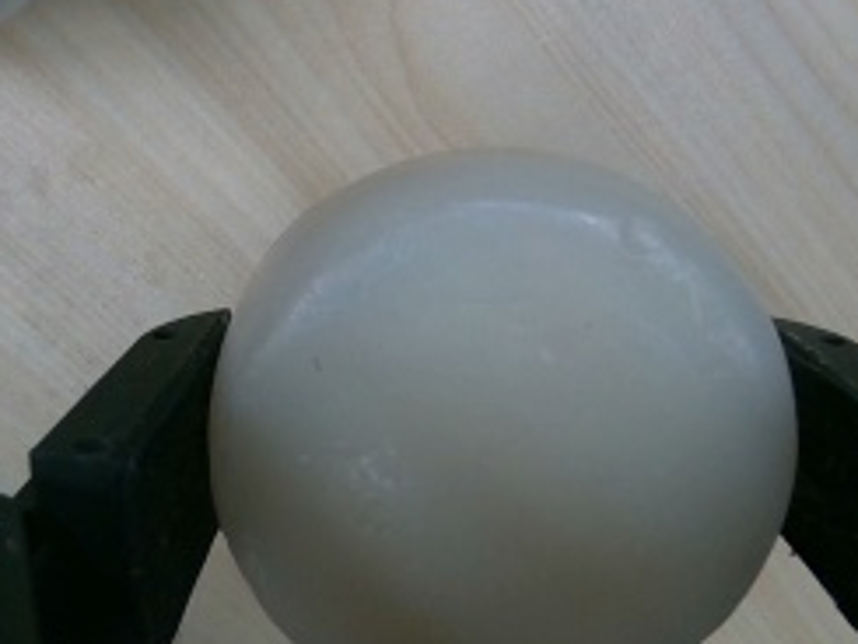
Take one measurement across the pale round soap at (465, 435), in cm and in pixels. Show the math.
Real span ≈ 6.2 cm
Opposite edges: (211, 435), (793, 435)
Apparent span = 793 − 211 = 582 px
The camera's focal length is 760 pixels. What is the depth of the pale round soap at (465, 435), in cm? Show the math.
Distance from the camera = focal length × real span ÷ apparent span = 760 × 6.2 ÷ 582 = 8.1 cm
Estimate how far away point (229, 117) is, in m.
0.161
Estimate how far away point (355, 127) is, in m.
0.164
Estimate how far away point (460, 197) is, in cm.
7.4
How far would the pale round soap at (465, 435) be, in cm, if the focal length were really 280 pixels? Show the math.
Distance from the camera = focal length × real span ÷ apparent span = 280 × 6.2 ÷ 582 = 3.0 cm
